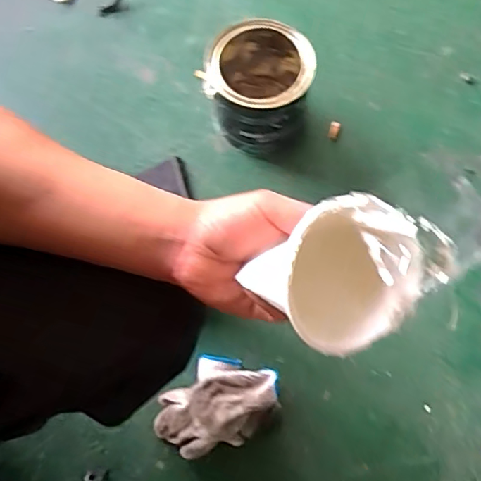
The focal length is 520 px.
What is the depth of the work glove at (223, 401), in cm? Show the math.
Edges: (157, 401), (278, 401)
Actual span ≈ 16.3 cm
Span in the image = 278 - 157 = 121 px
Depth = focal length · actual span / span in the image = 520 · 16.3 / 121 = 70.0 cm
